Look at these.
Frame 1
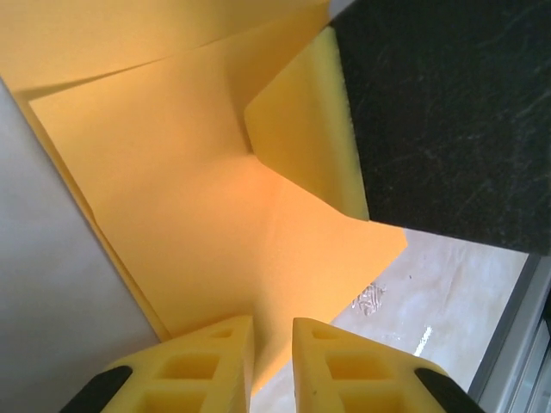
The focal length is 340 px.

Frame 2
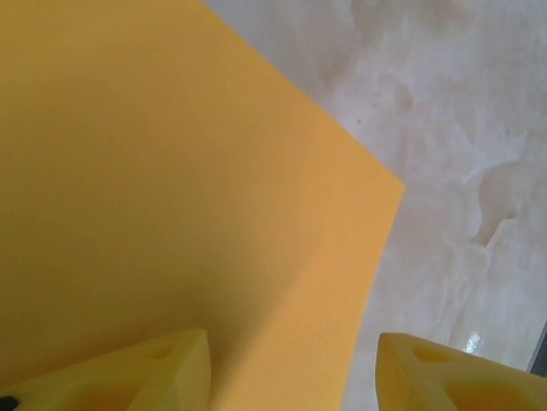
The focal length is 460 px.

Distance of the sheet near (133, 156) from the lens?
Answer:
9.6cm.
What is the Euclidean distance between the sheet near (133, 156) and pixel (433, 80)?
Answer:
11.0cm.
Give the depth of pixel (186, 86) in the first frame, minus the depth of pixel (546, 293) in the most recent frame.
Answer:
-13.1cm.
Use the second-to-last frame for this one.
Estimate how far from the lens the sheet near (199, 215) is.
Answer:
8.6cm.
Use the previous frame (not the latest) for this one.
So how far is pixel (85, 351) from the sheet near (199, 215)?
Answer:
3.9cm.
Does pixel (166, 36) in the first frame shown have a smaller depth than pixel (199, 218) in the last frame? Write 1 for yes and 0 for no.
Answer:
1
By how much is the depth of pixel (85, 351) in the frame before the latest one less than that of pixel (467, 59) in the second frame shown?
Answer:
9.9cm.
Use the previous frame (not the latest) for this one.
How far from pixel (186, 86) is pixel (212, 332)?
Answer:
6.0cm.
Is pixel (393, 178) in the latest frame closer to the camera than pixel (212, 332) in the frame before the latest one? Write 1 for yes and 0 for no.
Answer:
0
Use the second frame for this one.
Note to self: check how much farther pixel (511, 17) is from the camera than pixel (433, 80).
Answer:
3.2cm.
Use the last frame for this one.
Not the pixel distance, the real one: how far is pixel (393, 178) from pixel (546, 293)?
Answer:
12.6cm.
